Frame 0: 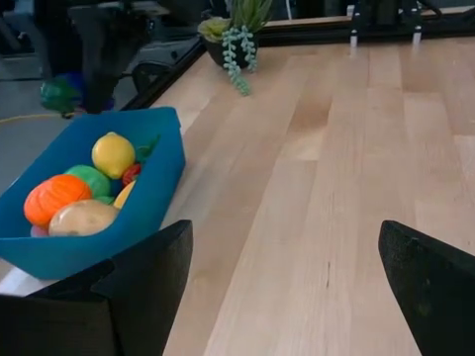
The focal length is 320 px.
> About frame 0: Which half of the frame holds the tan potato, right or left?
left
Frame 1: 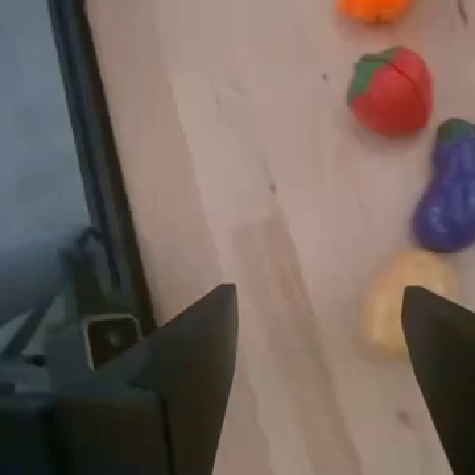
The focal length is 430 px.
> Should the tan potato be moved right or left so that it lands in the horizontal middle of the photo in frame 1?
left
